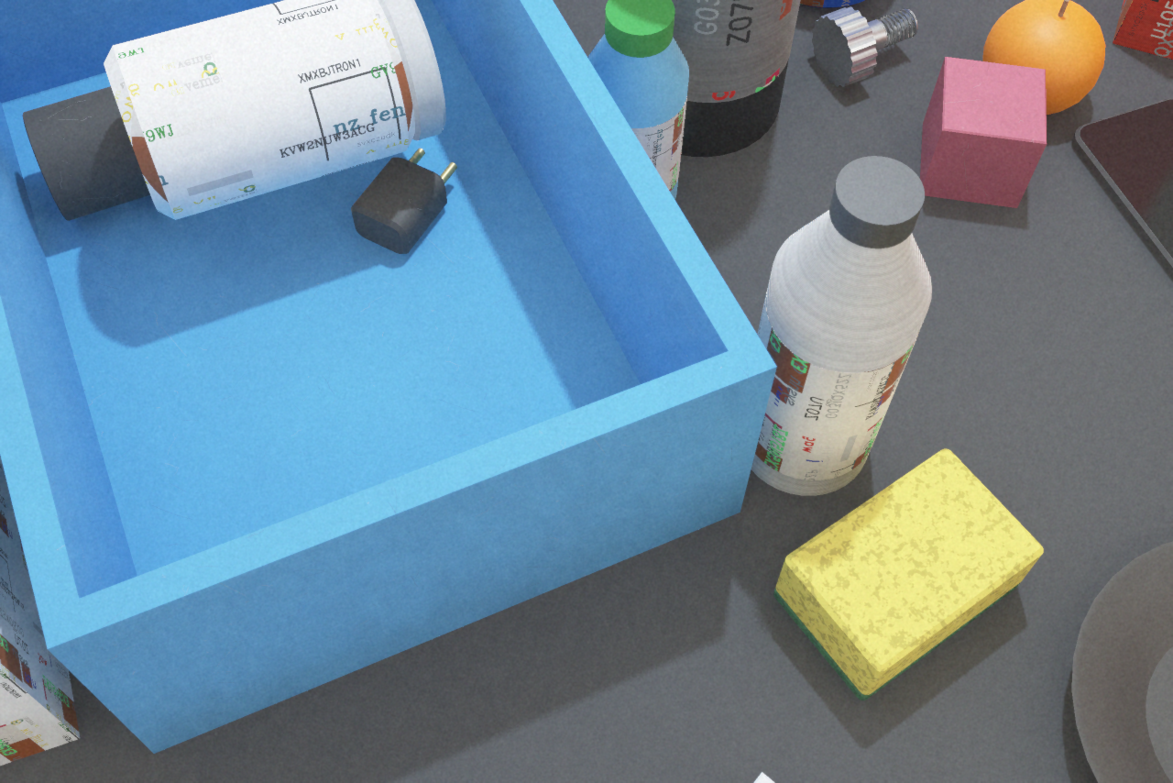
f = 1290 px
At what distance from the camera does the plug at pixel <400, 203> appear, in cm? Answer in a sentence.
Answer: From the viewpoint of this photo, the plug at pixel <400, 203> is 61.8 centimetres away.
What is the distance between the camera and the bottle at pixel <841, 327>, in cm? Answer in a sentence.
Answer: From the viewpoint of this photo, the bottle at pixel <841, 327> is 46.4 centimetres away.
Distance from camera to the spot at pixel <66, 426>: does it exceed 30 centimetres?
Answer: yes
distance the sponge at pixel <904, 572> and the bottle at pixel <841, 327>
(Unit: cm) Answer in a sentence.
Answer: Measured point to point, the sponge at pixel <904, 572> and the bottle at pixel <841, 327> are 11.1 centimetres apart.
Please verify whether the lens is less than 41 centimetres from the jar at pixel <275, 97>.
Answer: no
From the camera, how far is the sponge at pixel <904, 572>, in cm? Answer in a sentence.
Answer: The range from the camera to the sponge at pixel <904, 572> is 51.0 centimetres.
